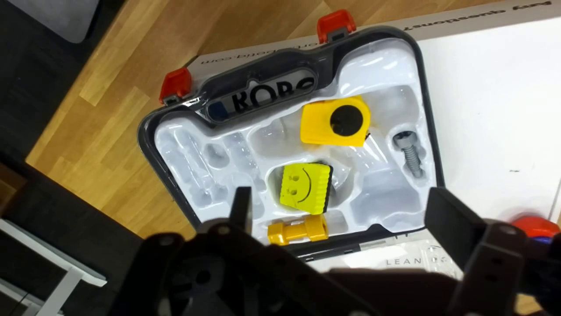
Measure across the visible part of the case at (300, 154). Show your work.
True span ≈ 28.4 cm
Opposite edges: (167, 188), (433, 122)
Span in pixels = √((433 − 167)² + (188 − 122)²) = 274 px
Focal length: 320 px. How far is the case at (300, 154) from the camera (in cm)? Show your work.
Distance = focal length × true span / span in pixels = 320 × 28.4 / 274 = 33.2 cm
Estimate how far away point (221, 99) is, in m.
0.297
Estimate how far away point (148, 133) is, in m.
0.328
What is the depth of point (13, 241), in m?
1.699
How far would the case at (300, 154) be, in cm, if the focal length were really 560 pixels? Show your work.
Distance = focal length × true span / span in pixels = 560 × 28.4 / 274 = 58.0 cm
